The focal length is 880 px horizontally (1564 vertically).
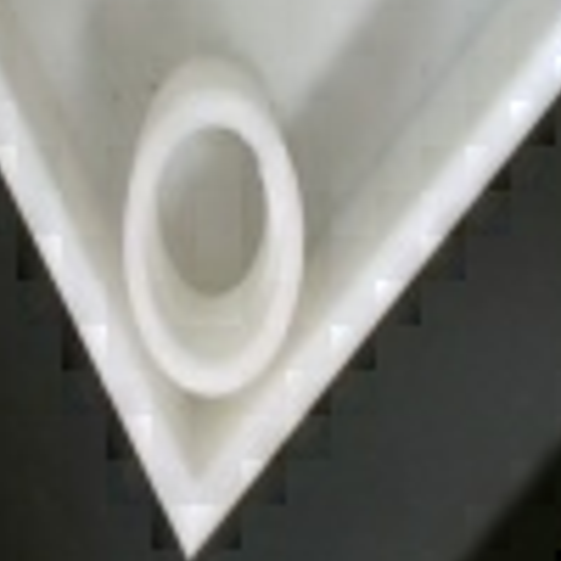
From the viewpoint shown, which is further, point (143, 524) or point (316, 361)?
point (143, 524)

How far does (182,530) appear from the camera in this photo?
16.3 centimetres

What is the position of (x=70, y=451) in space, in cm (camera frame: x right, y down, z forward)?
(-4.6, 2.1, 19.0)

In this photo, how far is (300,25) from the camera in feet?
0.593

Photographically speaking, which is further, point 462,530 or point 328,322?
point 462,530

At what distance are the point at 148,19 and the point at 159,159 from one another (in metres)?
0.030

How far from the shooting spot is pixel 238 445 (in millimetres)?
162

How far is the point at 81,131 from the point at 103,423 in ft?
0.120

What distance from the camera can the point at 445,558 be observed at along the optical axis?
0.672 feet

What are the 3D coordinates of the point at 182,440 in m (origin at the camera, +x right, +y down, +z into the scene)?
(-0.018, 0.017, 0.164)

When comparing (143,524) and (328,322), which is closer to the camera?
(328,322)

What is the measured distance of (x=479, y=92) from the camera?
6.59 inches

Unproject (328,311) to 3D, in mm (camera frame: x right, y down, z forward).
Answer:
(9, 3, 162)

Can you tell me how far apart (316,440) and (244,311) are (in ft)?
0.112

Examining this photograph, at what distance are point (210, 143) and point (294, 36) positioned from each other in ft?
0.069

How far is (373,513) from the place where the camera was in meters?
0.201

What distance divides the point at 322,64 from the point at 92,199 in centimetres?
4.9

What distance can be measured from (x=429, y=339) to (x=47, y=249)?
8.6cm

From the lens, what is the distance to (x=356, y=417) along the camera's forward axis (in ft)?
0.646

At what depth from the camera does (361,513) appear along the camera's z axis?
7.90 inches

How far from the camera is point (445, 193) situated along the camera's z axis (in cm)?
16.0
